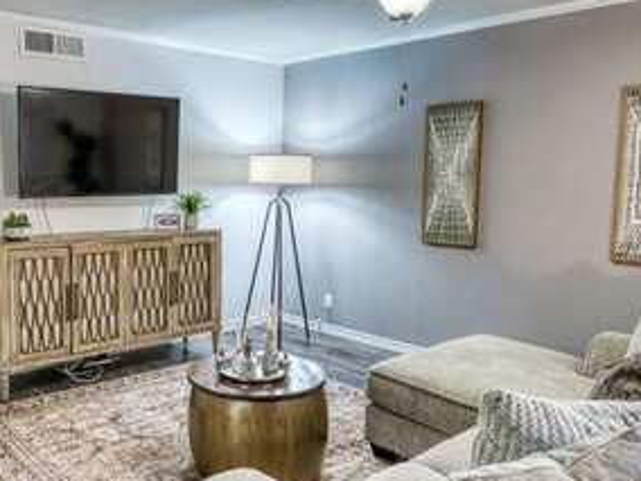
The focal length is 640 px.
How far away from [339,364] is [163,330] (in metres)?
1.32

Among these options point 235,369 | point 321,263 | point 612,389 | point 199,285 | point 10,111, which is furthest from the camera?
point 321,263

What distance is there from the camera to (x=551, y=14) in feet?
14.5

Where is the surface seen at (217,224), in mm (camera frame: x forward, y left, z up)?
(5533, 936, 137)

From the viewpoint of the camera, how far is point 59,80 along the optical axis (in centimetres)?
423

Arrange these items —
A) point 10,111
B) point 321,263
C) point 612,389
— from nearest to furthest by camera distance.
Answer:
1. point 612,389
2. point 10,111
3. point 321,263

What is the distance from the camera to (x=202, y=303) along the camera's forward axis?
4.86 meters

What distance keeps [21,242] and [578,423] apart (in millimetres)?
3213

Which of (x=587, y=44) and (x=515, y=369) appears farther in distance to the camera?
(x=587, y=44)

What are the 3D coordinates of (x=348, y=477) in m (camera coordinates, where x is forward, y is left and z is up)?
(3.01, -0.10, -1.09)

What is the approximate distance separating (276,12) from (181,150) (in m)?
1.50

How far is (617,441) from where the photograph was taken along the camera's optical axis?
4.68 ft

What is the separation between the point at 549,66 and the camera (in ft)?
14.6

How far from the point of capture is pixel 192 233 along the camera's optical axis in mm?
4741

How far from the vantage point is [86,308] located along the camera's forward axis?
13.2 feet

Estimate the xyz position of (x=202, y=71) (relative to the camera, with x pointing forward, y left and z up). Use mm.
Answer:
(5246, 1021, 1413)

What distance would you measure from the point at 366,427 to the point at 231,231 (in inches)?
111

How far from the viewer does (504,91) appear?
4.64 metres

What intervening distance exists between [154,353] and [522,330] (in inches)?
103

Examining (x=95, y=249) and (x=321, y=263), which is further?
(x=321, y=263)

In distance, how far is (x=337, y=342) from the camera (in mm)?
5460

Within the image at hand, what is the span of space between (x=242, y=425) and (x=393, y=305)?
281 centimetres
